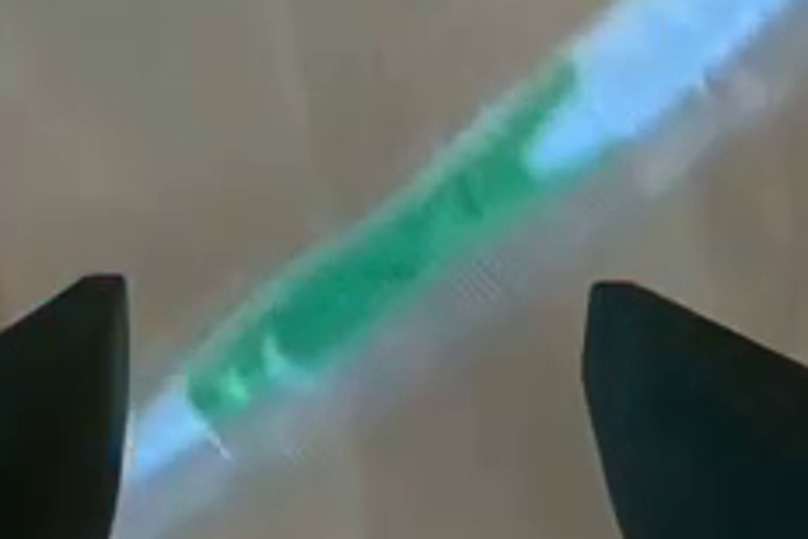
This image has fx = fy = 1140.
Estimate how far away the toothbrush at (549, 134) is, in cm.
14.2
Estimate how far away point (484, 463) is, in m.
0.136
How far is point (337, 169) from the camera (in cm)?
14.5
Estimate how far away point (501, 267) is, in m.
0.140
